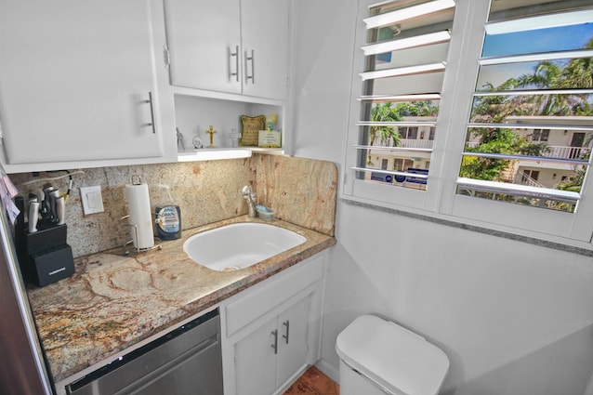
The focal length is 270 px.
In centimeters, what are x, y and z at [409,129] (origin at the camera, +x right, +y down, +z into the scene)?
(50, -30, 118)

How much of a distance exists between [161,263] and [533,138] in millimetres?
1498

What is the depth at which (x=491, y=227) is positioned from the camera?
103 centimetres

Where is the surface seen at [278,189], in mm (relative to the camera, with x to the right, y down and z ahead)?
(-117, -53, 1722)

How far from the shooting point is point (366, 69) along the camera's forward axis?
1271mm

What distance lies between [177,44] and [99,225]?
0.87 m

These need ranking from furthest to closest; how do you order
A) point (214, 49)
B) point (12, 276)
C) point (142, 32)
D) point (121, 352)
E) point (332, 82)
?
point (332, 82), point (214, 49), point (142, 32), point (121, 352), point (12, 276)

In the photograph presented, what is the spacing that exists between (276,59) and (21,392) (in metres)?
1.47

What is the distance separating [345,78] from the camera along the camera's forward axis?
133 cm

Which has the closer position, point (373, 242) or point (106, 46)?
point (106, 46)

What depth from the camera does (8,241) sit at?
0.45m

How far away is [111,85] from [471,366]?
5.94 ft

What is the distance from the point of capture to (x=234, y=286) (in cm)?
100

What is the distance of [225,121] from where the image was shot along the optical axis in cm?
160

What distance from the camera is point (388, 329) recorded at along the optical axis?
4.28 ft

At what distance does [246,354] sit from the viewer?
1.20 m

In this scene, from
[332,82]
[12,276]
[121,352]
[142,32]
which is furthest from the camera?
[332,82]

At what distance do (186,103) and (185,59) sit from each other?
36cm

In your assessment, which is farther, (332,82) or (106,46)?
(332,82)

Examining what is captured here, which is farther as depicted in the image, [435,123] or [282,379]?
[282,379]

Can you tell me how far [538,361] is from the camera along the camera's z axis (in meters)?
1.00

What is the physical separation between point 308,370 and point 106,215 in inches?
57.5

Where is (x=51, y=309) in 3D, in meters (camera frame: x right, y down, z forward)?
(-0.76, 0.35, 0.83)
